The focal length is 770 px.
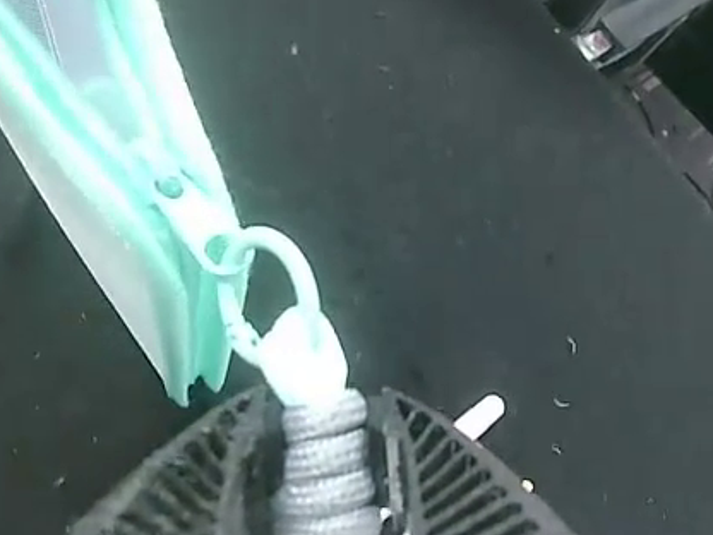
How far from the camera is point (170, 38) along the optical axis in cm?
38.9

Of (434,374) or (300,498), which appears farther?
(434,374)

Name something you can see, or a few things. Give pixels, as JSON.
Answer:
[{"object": "slider", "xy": [208, 251]}, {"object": "grey braided pull cord", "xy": [326, 491]}]

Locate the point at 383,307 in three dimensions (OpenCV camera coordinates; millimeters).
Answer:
(13, 19, 364)

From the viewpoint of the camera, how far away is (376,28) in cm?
43.1

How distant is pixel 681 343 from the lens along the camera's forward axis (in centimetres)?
40.7

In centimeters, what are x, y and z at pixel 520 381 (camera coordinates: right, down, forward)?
(8.0, 5.5, 36.9)

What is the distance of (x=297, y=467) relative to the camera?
0.125 meters

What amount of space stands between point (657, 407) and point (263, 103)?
0.251 m

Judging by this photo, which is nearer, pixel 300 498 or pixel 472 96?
pixel 300 498

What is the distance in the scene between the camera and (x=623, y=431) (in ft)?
1.228

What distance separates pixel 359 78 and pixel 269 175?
0.266 ft

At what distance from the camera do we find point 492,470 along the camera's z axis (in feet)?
0.347

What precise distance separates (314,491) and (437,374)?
24.0 centimetres

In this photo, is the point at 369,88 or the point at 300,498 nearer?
the point at 300,498

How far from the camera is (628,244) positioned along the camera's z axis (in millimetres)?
424

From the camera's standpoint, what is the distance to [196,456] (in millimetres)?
112

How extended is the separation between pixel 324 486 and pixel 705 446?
0.323m
